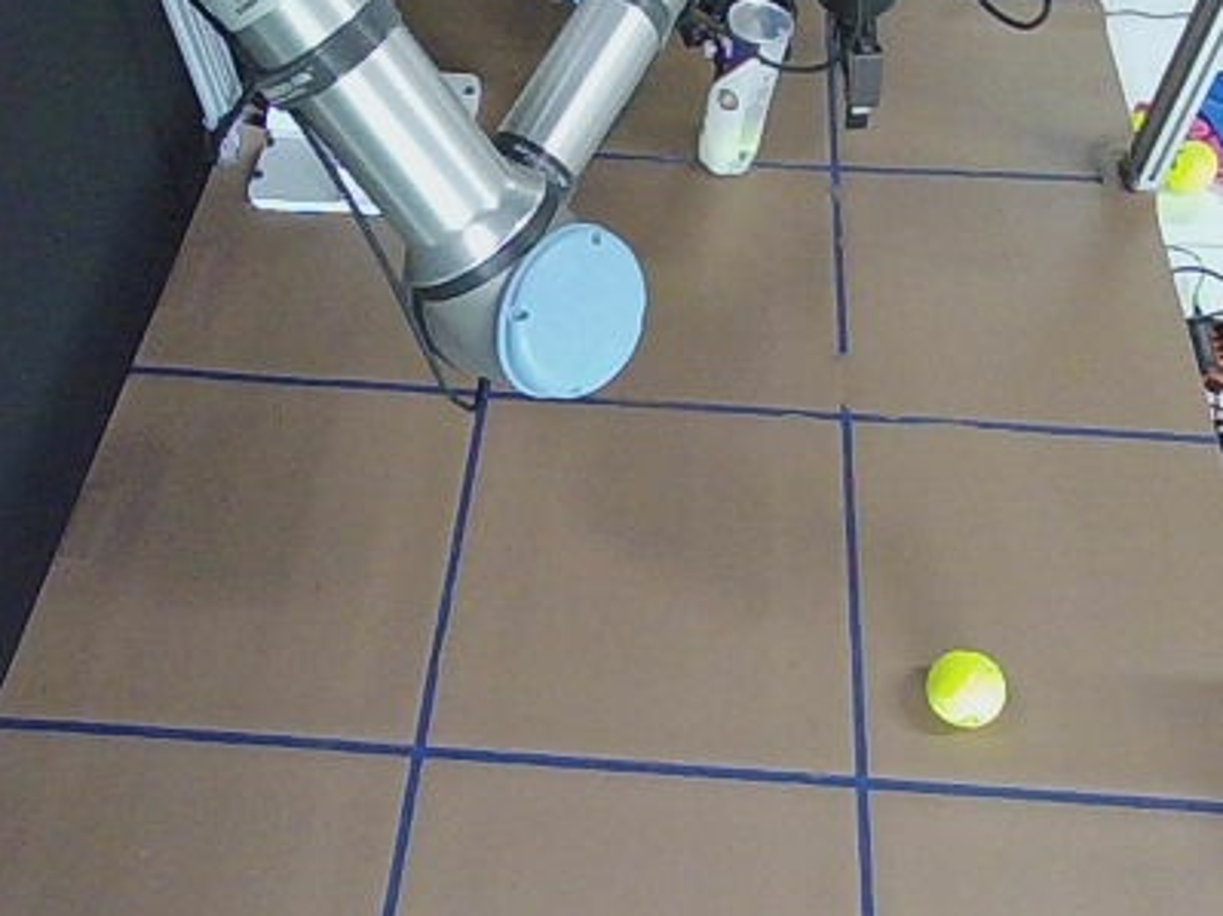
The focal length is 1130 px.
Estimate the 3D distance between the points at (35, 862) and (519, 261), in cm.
69.9
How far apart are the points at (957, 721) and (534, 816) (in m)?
0.39
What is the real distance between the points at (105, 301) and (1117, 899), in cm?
127.5
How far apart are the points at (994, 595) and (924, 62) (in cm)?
83.7
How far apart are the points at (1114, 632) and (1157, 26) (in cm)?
116.1
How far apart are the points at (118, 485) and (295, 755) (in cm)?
37.1
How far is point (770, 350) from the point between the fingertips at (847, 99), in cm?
29.9
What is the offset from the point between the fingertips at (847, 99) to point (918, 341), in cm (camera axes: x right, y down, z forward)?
11.7, 22.3, 18.8
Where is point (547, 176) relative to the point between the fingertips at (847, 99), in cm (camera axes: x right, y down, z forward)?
-27.8, 12.8, -22.9
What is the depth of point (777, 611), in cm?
110.4
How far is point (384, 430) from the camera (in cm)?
122.6
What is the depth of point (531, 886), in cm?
95.7
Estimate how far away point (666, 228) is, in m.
1.41
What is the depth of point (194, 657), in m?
1.08
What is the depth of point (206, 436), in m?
1.22
